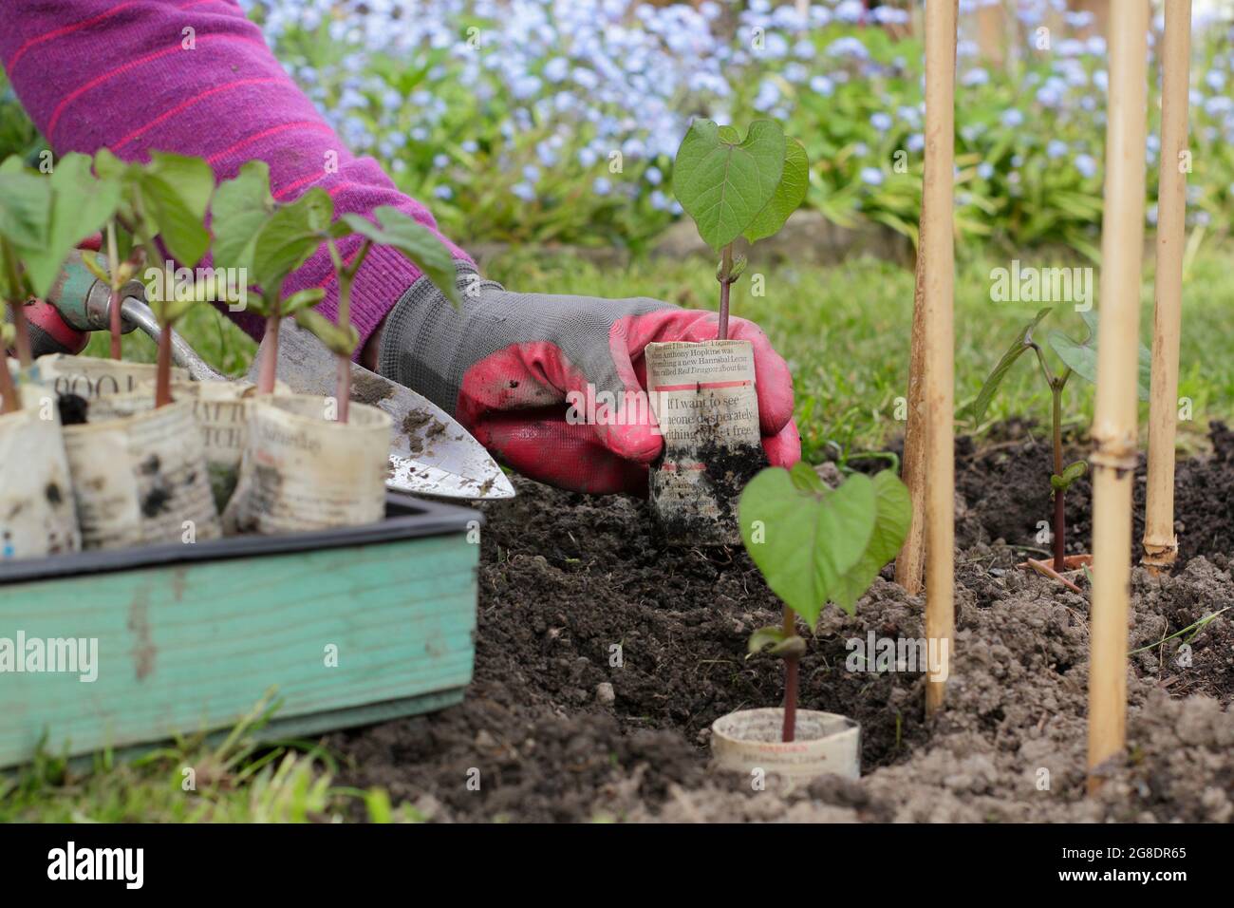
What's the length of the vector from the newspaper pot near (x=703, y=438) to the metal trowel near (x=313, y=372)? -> They're about 19.4 centimeters apart.
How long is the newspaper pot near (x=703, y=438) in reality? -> 9.6 centimeters end to end.
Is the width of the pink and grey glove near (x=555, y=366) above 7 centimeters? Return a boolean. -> true
